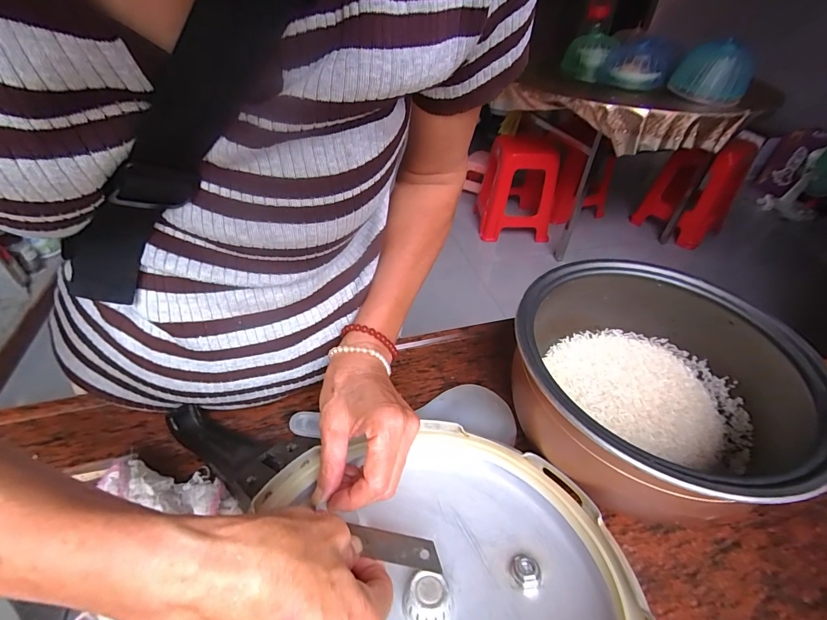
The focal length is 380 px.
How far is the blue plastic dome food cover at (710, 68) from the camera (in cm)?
116.8
